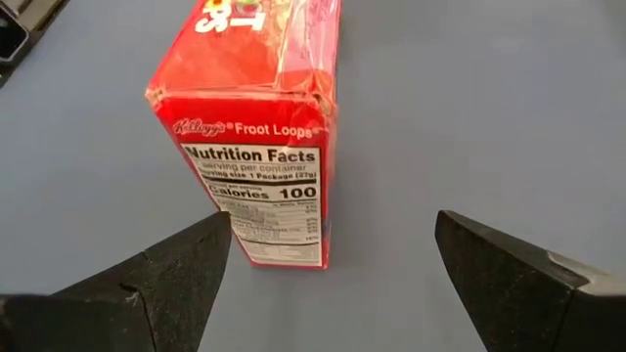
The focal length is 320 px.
State whether the red box near <259, 127> appears left or right of the gripper. Answer: left
how far is the red box near <259, 127> off the gripper line vertically in the hand cam
I need it in centimeters. A rough figure will do. Say it as you would aloud. Answer: four centimetres up
